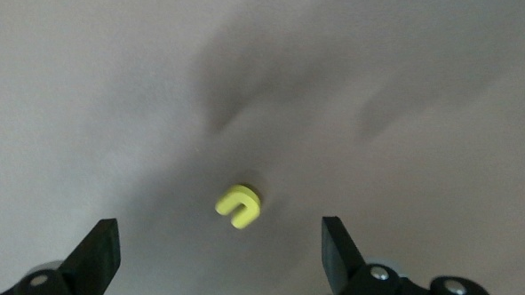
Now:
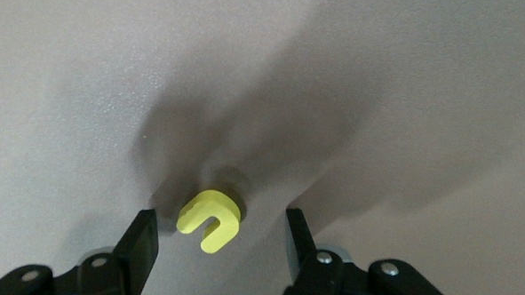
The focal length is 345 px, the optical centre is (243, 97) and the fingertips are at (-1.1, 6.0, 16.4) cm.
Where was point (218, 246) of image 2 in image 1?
[244, 224]
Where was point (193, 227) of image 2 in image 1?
[226, 210]
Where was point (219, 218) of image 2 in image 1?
[246, 204]
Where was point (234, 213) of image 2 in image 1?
[256, 202]
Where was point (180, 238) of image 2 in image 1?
[216, 218]
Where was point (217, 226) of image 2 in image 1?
[244, 209]
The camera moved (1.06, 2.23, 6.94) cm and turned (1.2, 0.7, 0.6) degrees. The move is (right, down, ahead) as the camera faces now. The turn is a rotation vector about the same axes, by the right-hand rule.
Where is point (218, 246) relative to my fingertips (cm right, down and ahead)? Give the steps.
Same point in image 1: (244, 224)
Lens distortion: small, but there's too little parallax to triangulate reliably
Estimated depth ≈ 15.3 cm
Right of the camera = (x - centre x) × depth / focal length = (218 - 243) × 15.3 / 345 = -1.1 cm
Down from the camera = (y - centre y) × depth / focal length = (246 - 97) × 15.3 / 345 = 6.6 cm
From the fingertips = (right, down, depth) - fingertips = (-1.1, 6.6, 15.3) - (-1.1, 6.0, 16.4) = (0.0, 0.6, -1.1) cm
Between the fingers? yes
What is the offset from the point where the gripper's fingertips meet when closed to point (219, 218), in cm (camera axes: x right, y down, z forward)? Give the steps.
Same point in image 1: (246, 204)
Lens distortion: small
Without the rotation = (246, 204) rotated by (-1.2, -0.7, -0.6) degrees = (243, 212)
Disparity in x = 243 - 219 = 24 px
Pixels from centre = 243 - 243 = 0 px
Depth = (focal length × move right - pixels from centre × move ahead) / disparity = (345 × 1.06 - 0 × 6.94) / 24 = (365.7 - 0) / 24 = 365.7 / 24 = 15.2 cm
Right of the camera = (x - centre x) × depth / focal length = (219 - 243) × 15.2 / 345 = -1.1 cm
Down from the camera = (y - centre y) × depth / focal length = (218 - 97) × 15.2 / 345 = 5.3 cm
From the fingertips = (right, down, depth) - fingertips = (-1.1, 5.3, 15.2) - (-1.1, 6.0, 16.4) = (0.0, -0.7, -1.2) cm
Between the fingers? yes
